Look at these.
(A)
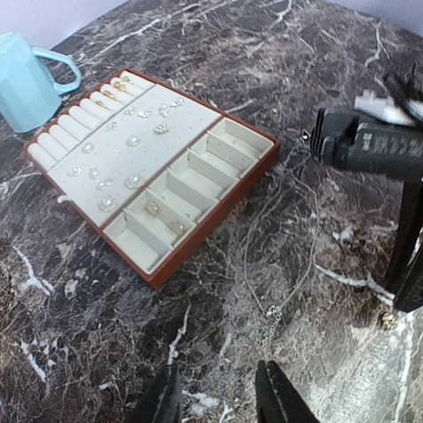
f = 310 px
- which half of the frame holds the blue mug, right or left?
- left
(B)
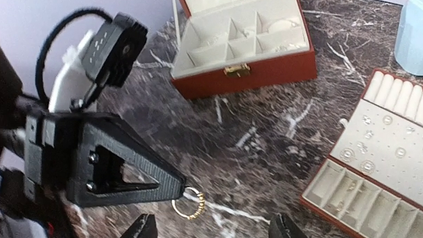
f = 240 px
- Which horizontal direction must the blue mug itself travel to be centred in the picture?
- left
